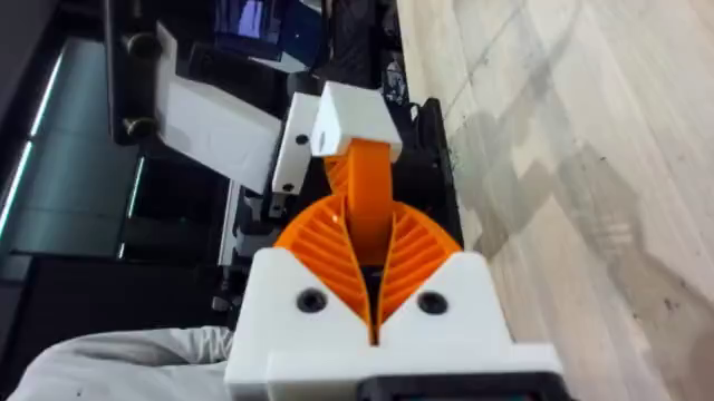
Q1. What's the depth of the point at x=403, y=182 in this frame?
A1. 0.411 m, roughly.

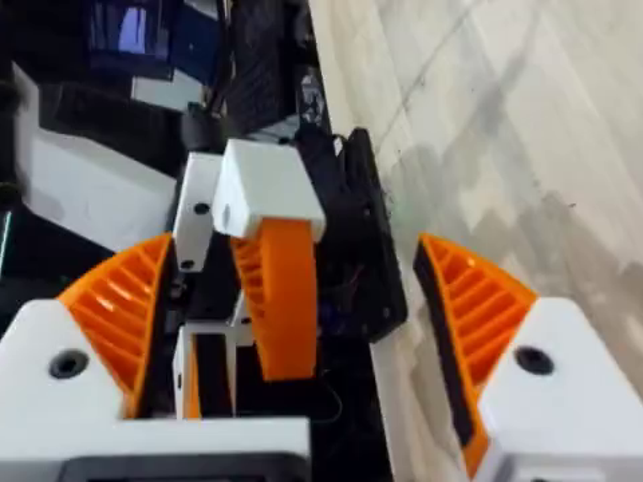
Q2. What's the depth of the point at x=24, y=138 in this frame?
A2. 0.263 m, roughly.

